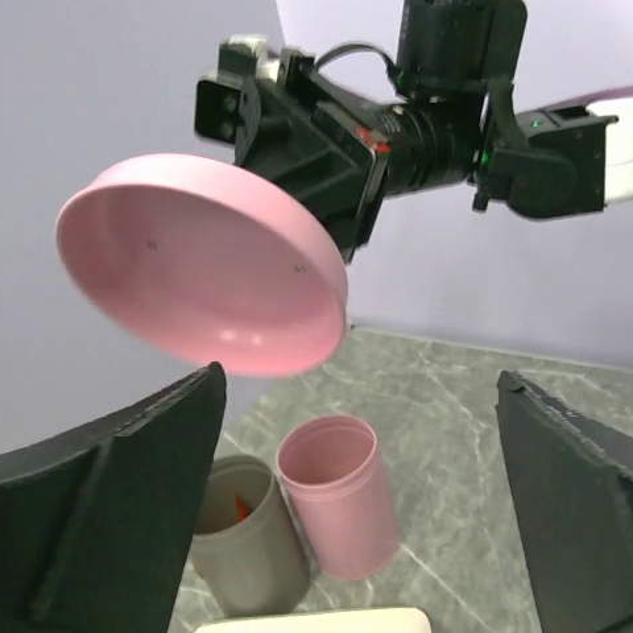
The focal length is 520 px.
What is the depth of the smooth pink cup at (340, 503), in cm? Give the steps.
Physical span ≈ 18.5 cm
Opposite edges: (317, 418), (361, 578)
Span in the image = √((361 − 317)² + (578 − 418)²) = 166 px
Depth = focal length × physical span ÷ span in the image = 520 × 18.5 ÷ 166 = 58.0 cm
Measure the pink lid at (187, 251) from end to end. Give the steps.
Physical span ≈ 10.7 cm
Opposite edges: (76, 195), (344, 330)
Span in the image = √((344 − 76)² + (330 − 195)²) = 300 px
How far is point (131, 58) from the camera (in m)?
0.622
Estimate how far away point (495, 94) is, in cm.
30.1
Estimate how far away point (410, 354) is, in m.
0.930
